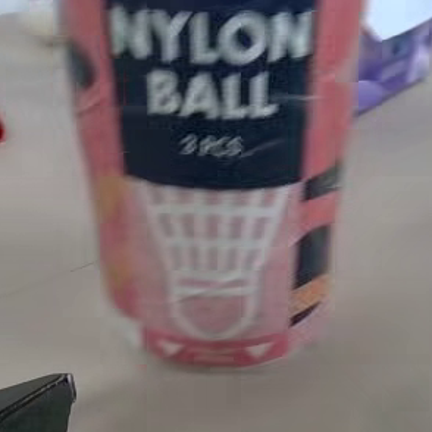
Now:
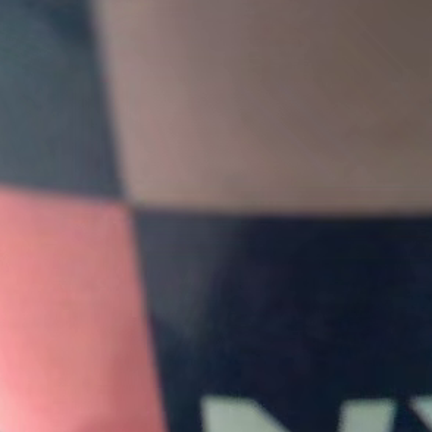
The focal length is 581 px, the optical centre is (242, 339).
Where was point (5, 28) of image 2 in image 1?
out of view
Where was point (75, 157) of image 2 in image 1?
out of view
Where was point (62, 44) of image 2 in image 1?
out of view
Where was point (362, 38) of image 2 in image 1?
out of view
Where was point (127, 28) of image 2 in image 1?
out of view
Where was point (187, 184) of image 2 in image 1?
out of view
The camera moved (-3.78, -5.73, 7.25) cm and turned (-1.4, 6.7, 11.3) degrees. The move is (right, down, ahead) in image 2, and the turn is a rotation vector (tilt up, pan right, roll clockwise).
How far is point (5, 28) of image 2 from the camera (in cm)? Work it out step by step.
Same point in image 1: out of view, so can't triangulate
Depth by eye ≈ 3.3 cm
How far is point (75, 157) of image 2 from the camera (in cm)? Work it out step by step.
Same point in image 1: out of view, so can't triangulate
Depth by eye ≈ 3.6 cm
